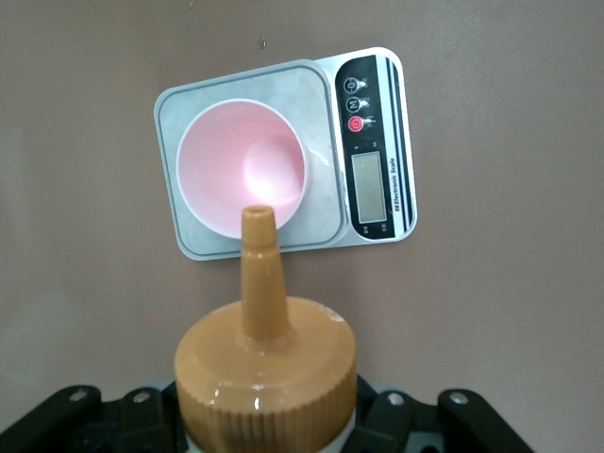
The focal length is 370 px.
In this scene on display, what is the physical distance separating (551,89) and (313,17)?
0.19 metres

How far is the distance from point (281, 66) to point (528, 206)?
21.9 cm

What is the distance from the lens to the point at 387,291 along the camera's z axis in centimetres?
31.8

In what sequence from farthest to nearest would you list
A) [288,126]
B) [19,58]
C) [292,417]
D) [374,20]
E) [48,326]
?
[48,326] > [19,58] > [374,20] > [288,126] > [292,417]

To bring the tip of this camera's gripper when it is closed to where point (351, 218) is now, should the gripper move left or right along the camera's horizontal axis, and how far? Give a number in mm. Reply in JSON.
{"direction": "right", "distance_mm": 48}

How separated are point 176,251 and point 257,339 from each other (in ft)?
0.91

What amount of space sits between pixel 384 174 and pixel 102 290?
1.004 ft

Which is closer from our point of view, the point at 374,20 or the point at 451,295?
the point at 374,20

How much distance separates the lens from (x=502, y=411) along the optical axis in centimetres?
31.4

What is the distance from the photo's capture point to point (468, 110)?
0.28m

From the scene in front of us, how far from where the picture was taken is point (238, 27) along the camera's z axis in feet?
1.01

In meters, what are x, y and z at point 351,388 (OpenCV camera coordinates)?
(0.013, 0.046, 0.104)

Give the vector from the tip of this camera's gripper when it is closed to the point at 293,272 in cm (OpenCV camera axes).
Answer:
(0.0, -2.0, 16.8)

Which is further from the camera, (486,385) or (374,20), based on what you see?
(486,385)

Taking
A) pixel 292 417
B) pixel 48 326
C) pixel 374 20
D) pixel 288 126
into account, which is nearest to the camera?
pixel 292 417

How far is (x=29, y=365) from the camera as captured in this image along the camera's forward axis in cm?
41.2

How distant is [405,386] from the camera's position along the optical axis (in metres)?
0.33

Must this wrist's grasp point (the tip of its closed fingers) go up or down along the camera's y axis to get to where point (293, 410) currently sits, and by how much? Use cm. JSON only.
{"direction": "up", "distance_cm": 1.7}

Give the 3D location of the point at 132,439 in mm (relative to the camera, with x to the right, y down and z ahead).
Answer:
(-43, 52, 90)

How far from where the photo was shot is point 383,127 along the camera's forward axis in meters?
0.28

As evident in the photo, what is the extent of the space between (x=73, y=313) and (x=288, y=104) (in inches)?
12.64

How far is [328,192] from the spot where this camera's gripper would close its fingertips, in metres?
0.15

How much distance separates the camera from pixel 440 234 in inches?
11.86

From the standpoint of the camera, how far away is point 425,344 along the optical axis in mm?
318

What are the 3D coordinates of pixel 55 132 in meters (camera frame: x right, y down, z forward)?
(-0.247, -0.095, 0.359)

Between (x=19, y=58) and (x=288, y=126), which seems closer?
(x=288, y=126)

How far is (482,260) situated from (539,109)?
0.12 m
